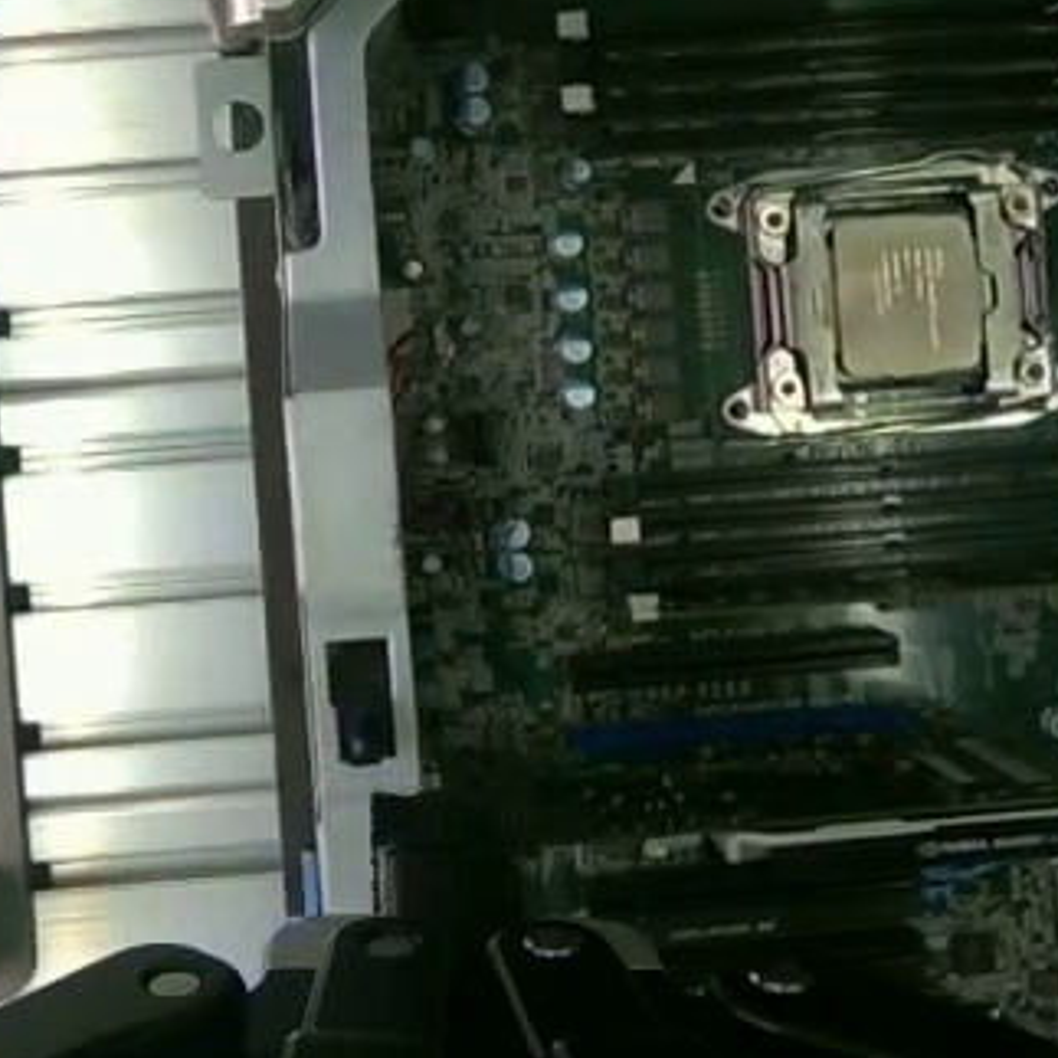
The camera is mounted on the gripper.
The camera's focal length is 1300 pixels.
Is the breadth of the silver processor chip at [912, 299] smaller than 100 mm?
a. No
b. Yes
b
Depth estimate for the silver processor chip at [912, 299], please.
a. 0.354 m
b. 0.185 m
a
